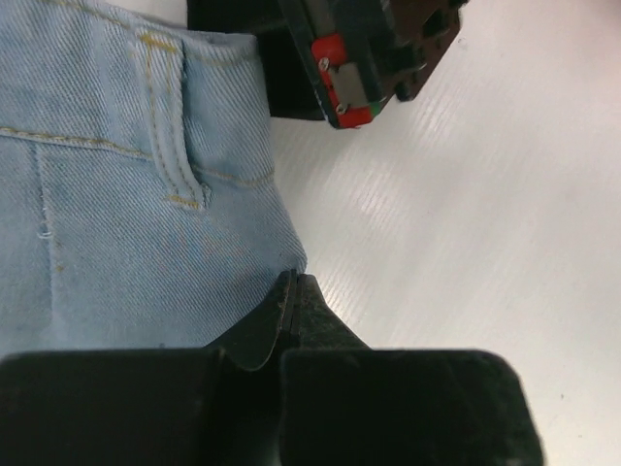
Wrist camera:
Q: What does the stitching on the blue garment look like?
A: It runs in lines of yellowish-tan thread along the seams and the loop.
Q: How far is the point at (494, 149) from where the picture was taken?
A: 18.5 centimeters.
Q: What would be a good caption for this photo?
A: A black gripper closes in on a piece of light blue clothing lying on a pale surface.
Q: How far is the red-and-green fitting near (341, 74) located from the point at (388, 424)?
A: 7.0 centimeters.
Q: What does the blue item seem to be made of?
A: It seems to be made of denim.
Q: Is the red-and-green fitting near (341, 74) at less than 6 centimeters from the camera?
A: No.
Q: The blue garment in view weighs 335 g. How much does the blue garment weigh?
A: 335 g
